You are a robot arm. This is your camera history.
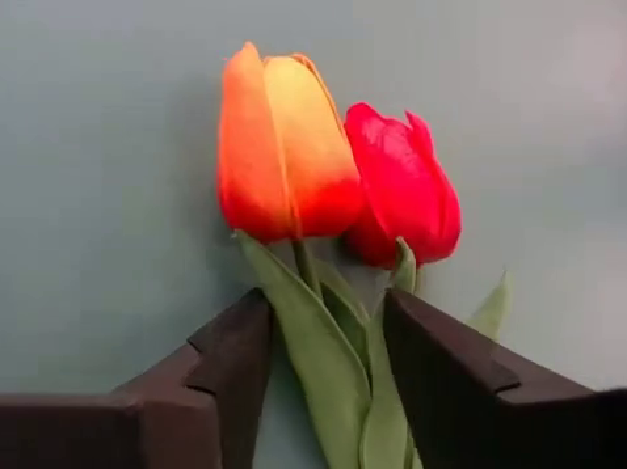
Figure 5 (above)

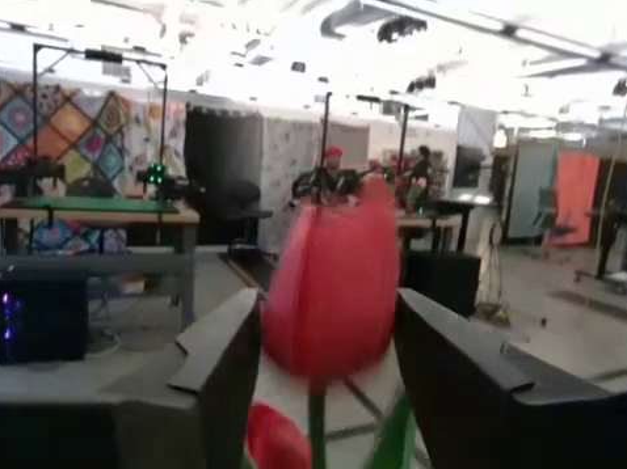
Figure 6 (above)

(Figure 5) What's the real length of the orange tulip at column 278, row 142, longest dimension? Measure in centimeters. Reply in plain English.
It's about 4.0 cm long.

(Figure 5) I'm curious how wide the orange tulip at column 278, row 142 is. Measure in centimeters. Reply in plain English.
roughly 2.7 cm

